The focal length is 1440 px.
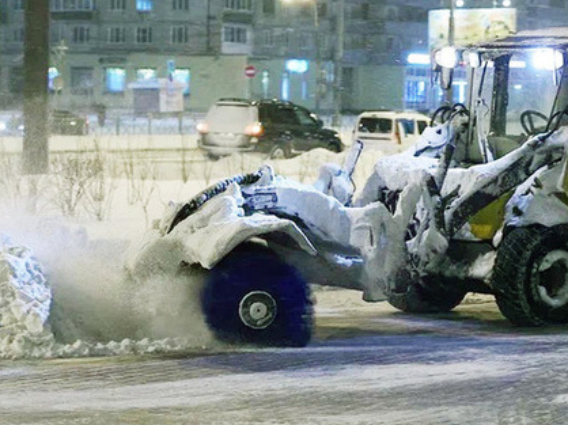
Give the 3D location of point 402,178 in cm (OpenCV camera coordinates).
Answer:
(98, -28, 1180)

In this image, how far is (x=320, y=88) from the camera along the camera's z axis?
2958 inches

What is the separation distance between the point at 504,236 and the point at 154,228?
275 cm

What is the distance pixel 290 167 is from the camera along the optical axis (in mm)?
27996

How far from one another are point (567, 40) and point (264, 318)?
3.66m

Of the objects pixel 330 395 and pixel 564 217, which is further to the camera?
pixel 564 217

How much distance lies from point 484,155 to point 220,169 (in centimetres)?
1755

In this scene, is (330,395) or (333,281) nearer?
(330,395)

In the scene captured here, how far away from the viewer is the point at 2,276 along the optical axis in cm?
1005

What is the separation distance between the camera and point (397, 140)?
38713 mm

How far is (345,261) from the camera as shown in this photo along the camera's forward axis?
36.0 feet

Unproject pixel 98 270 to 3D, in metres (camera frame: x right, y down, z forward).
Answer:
(-1.41, 0.44, 11.04)

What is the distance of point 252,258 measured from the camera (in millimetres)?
10327

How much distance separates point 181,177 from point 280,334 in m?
17.0

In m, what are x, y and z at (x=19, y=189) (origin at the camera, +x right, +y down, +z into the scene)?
(-3.44, -0.30, 18.94)

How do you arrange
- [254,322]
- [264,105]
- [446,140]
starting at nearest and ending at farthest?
[254,322], [446,140], [264,105]

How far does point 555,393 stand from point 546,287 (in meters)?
2.55

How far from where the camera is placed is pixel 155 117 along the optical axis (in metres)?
68.5

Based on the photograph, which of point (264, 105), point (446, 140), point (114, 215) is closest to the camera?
point (446, 140)

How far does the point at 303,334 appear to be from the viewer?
10.5 metres

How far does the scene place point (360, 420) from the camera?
8179mm

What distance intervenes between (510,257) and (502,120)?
167 cm

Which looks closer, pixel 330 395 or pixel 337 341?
pixel 330 395
